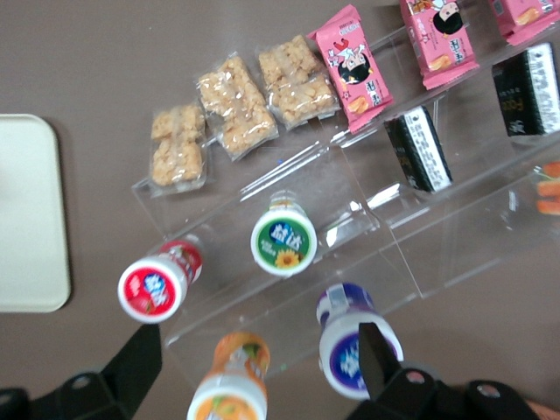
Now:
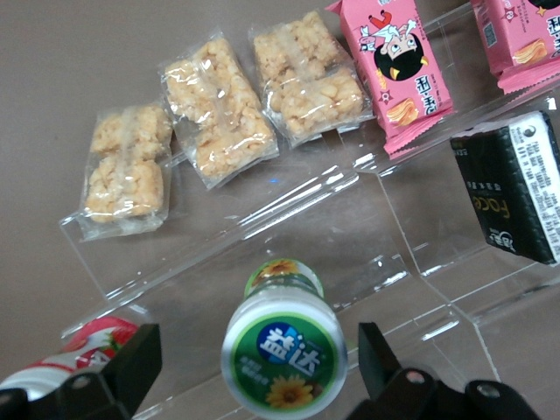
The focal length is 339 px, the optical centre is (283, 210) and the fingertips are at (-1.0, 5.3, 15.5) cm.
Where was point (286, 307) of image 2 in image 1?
[283, 214]
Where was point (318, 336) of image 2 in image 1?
[300, 228]
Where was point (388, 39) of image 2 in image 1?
[347, 57]
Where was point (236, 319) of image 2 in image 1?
[257, 222]
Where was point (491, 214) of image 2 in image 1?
[405, 167]
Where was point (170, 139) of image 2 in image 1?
[204, 128]
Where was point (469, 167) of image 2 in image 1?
[392, 139]
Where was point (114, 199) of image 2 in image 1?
[171, 169]
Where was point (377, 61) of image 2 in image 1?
[340, 72]
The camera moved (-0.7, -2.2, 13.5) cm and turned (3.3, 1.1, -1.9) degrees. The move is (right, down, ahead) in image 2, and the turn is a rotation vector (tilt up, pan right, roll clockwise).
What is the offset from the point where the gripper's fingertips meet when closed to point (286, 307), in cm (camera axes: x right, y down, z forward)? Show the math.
In image 1: (283, 214)
Lens distortion: small
Without the rotation = (283, 214) rotated by (-3.3, -1.1, 1.9) degrees = (276, 233)
Disparity in y = 233 - 307 = -74 px
Pixels from centre = 233 - 210 = 23 px
Depth = (focal length * move down - pixels from centre * move ahead) / disparity = (339 * (-2.2) - 23 * 13.5) / (-74) = (-745.8 - 310.5) / (-74) = -1056.3 / (-74) = 14.3 cm
Right of the camera = (x - centre x) * depth / focal length = (286 - 283) * 14.3 / 339 = 0.1 cm
Down from the camera = (y - centre y) * depth / focal length = (307 - 210) * 14.3 / 339 = 4.1 cm
Offset = (right, down, depth) - fingertips = (0.1, 4.1, 14.3) - (-1.0, 5.3, 15.5) = (1.1, -1.2, -1.2) cm
Between the fingers? maybe
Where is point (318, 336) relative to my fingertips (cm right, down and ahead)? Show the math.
In image 1: (300, 228)
Lens distortion: small
Without the rotation = (300, 228) rotated by (-3.3, -1.1, 1.9) degrees = (293, 248)
Disparity in y = 248 - 336 = -88 px
Pixels from centre = 248 - 210 = 38 px
Depth = (focal length * move down - pixels from centre * move ahead) / disparity = (339 * (-2.2) - 38 * 13.5) / (-88) = (-745.8 - 513) / (-88) = -1258.8 / (-88) = 14.3 cm
Right of the camera = (x - centre x) * depth / focal length = (318 - 283) * 14.3 / 339 = 1.5 cm
Down from the camera = (y - centre y) * depth / focal length = (336 - 210) * 14.3 / 339 = 5.3 cm
Offset = (right, down, depth) - fingertips = (1.5, 5.3, 14.3) - (-1.0, 5.3, 15.5) = (2.5, 0.0, -1.2) cm
Between the fingers? maybe
